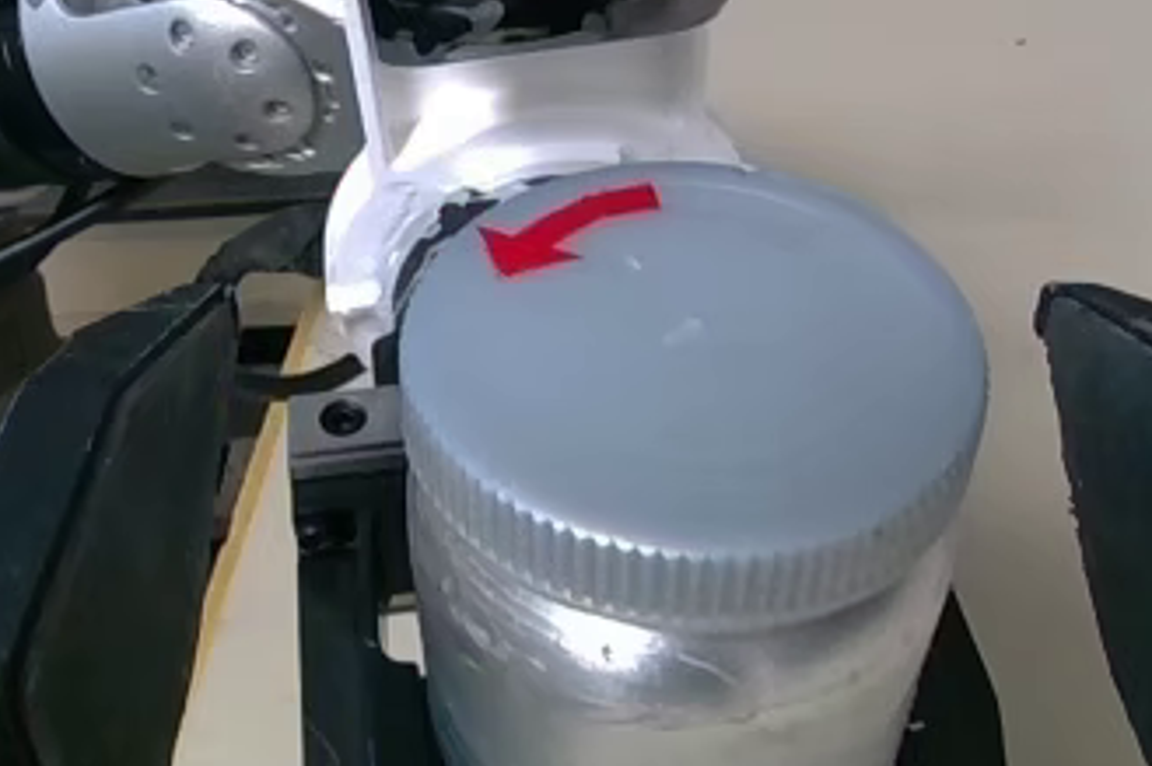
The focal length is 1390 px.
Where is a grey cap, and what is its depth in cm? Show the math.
Pixel: (695, 386)
Opposite edges: (404, 395), (985, 395)
Size in the image = 985 − 404 = 581 px
True size ≈ 4.7 cm
Depth = focal length × true size ÷ size in the image = 1390 × 4.7 ÷ 581 = 11.2 cm
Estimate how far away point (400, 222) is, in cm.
18.3
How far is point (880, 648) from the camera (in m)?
0.111
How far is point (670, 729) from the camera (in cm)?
10.8
